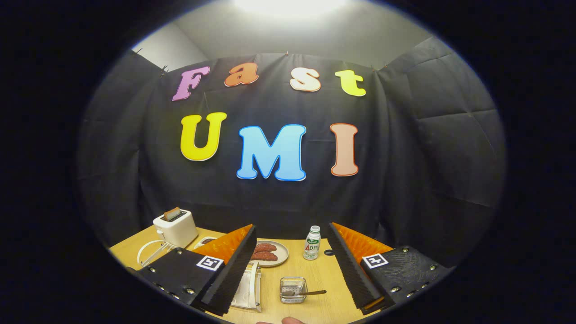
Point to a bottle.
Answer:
[312,243]

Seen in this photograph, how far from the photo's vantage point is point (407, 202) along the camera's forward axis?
53.5 cm

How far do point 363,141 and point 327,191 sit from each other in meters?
0.34

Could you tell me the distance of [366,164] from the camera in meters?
0.67

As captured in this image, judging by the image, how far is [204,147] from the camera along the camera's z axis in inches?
26.05

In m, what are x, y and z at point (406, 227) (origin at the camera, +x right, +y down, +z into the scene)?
(0.557, 0.334, 0.498)

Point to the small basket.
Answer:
(294, 286)

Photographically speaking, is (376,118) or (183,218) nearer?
(183,218)

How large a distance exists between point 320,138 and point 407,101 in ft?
1.79

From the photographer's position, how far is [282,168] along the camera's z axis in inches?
25.76

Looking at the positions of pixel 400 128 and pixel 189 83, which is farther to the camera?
pixel 189 83

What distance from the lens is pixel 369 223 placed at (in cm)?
68.9

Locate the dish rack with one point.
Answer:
(249, 288)

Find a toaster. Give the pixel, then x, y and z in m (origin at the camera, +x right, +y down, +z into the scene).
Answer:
(174, 227), at (-0.467, 0.271, 0.395)

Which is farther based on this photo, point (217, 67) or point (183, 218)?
point (217, 67)

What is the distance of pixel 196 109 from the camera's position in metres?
0.65

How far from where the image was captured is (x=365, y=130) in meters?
0.67

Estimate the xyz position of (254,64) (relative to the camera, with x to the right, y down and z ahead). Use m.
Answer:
(-0.231, -0.721, 0.659)

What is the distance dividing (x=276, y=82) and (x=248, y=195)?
2.251 feet

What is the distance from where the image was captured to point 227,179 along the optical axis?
669mm

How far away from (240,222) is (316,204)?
1.292 feet
